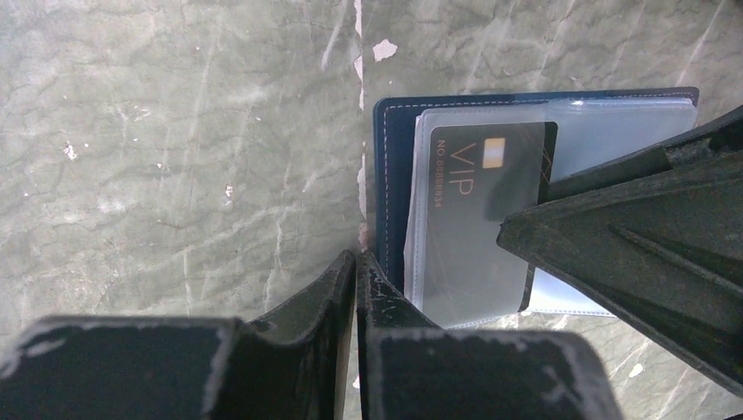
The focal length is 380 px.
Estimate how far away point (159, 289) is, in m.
0.135
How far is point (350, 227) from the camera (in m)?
0.149
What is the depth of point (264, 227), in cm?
13.9
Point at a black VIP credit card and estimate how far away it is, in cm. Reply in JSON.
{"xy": [491, 159], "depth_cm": 14.2}
